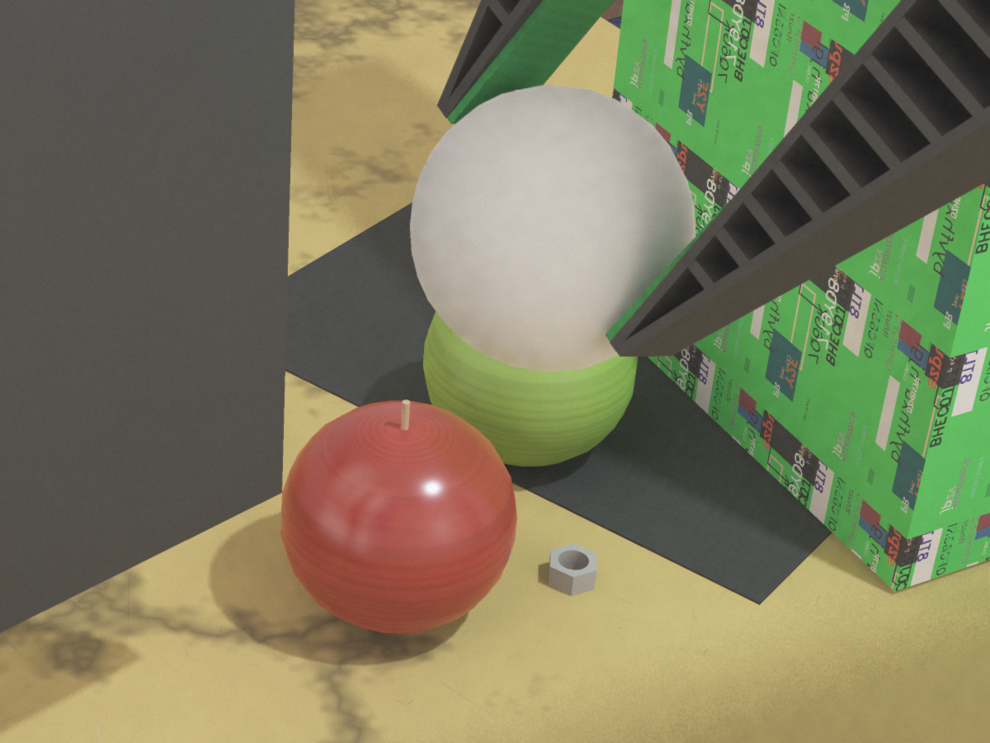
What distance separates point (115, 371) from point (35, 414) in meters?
0.026

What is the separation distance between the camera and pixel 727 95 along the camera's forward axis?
0.765m

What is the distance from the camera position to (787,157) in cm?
36.2

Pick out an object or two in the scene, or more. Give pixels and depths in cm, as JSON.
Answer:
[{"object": "nut", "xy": [572, 569], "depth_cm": 74.2}]

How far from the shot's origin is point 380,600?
2.201 feet

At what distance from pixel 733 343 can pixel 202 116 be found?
1.013ft

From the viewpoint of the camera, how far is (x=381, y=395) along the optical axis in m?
0.820

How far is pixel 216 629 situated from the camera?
0.702 meters

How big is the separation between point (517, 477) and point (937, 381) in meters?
0.166

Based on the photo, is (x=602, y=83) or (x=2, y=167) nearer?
(x=2, y=167)

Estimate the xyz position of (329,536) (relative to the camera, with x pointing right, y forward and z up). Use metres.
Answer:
(-0.052, 0.668, -0.052)

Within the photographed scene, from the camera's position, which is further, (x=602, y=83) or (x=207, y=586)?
(x=602, y=83)

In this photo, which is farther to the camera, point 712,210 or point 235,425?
point 712,210

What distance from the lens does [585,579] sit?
729mm

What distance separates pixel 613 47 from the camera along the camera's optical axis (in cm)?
109.8

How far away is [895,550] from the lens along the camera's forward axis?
737 millimetres

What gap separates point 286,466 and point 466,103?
1.271 feet

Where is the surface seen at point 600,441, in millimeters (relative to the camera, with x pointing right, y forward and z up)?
(39, 778, -26)
